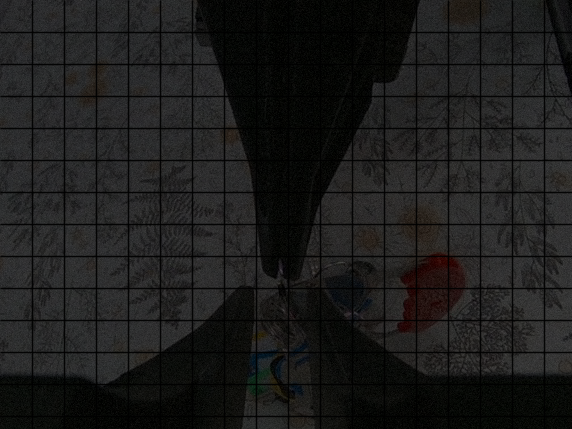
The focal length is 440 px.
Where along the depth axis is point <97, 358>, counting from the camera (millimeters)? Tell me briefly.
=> It's about 342 millimetres away.
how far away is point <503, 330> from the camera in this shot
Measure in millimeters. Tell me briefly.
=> 263 millimetres or so.
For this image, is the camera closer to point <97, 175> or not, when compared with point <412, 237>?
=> no
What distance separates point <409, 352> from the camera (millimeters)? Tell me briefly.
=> The depth is 274 millimetres.
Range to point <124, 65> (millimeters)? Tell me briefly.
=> Close to 525 millimetres.
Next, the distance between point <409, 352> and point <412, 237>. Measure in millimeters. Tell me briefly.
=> About 81 millimetres apart.
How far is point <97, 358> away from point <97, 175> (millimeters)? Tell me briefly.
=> Somewhere around 189 millimetres.
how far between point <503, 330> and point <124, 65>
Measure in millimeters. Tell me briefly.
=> Looks like 482 millimetres.
